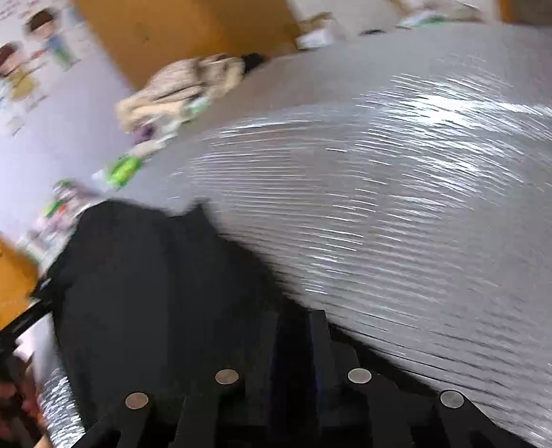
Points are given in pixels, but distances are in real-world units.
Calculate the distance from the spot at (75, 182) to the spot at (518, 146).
1677 mm

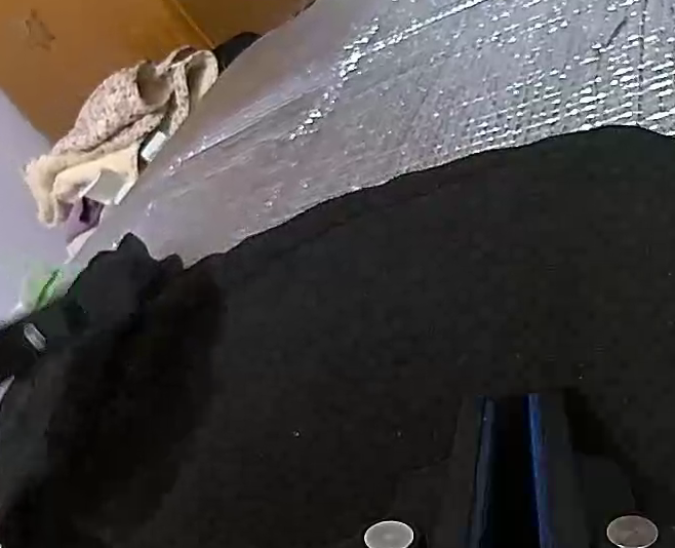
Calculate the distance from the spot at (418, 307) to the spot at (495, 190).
40 mm

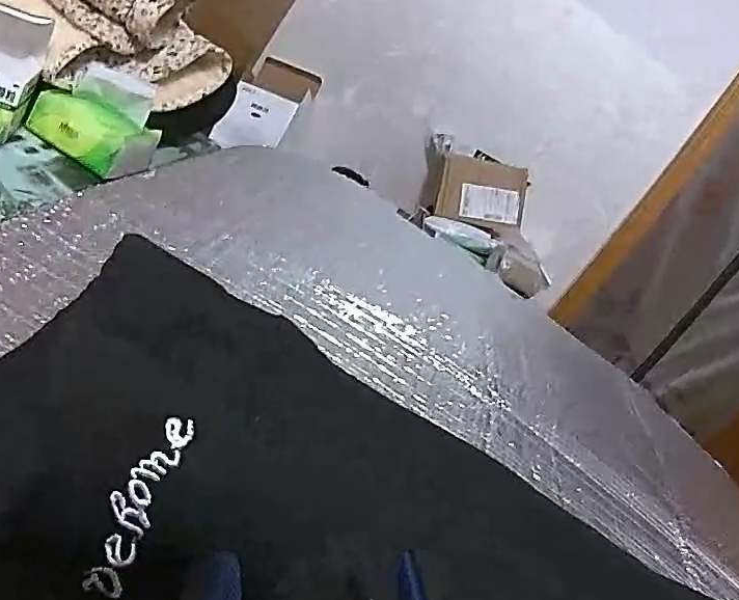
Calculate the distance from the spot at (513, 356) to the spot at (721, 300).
1558 mm

